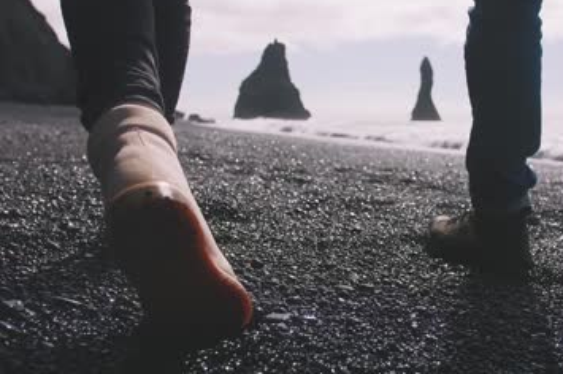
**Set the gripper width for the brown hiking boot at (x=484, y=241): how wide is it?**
approximately 0.12 m

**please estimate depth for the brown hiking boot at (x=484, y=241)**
approximately 1.73 m

